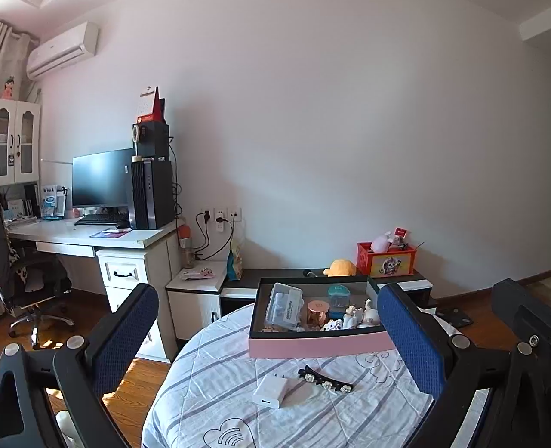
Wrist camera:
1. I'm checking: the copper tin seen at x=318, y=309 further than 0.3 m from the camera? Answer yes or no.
yes
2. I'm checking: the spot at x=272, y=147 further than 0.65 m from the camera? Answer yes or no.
yes
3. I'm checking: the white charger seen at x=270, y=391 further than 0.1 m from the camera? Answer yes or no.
yes
